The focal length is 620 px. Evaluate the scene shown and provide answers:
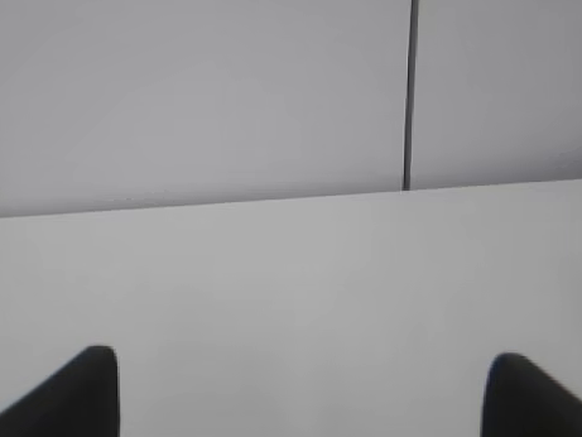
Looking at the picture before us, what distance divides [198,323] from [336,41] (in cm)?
25.2

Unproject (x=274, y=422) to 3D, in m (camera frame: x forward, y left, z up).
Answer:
(0.363, 0.010, -0.119)

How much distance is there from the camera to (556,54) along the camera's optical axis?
52.5cm

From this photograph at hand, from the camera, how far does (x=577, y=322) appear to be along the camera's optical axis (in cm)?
41.5

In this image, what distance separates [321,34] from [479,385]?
44.0 cm

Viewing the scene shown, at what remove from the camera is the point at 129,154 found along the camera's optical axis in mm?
557

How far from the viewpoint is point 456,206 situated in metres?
0.54

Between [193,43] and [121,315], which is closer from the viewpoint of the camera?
[121,315]

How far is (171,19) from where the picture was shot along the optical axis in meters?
0.49

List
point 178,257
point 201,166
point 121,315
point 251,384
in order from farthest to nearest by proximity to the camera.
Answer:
point 201,166 > point 178,257 > point 121,315 > point 251,384

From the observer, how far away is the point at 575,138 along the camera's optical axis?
57.1 centimetres

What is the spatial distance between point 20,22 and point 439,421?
0.42 metres

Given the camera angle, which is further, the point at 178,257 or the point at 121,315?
the point at 178,257

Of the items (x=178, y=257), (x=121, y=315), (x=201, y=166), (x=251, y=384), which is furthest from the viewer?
(x=201, y=166)

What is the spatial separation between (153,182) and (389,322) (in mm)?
266

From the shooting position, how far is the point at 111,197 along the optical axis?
58.1cm

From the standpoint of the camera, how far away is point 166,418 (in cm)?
37.0

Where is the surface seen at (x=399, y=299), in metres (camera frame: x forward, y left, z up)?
(0.444, -0.078, -0.058)

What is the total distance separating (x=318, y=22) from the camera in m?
0.50

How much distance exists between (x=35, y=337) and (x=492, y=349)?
30.8cm

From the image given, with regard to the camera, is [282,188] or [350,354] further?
[282,188]

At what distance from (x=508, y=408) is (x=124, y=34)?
468 millimetres

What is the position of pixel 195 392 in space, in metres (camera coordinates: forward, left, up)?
(0.385, 0.059, -0.107)
